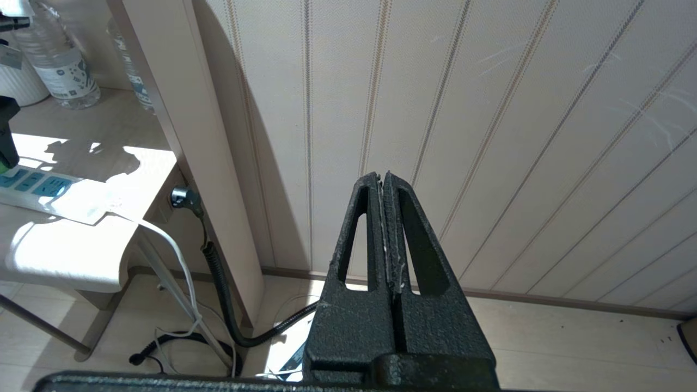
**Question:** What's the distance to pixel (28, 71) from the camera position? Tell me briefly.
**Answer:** The depth of pixel (28, 71) is 0.637 m.

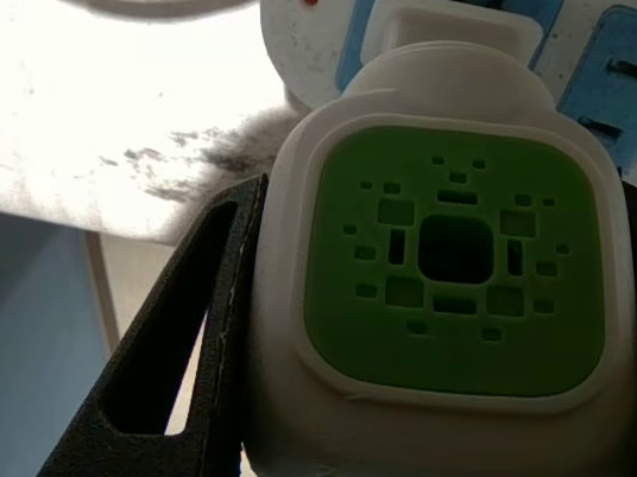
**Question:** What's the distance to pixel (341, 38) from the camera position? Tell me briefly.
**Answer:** The depth of pixel (341, 38) is 0.163 m.

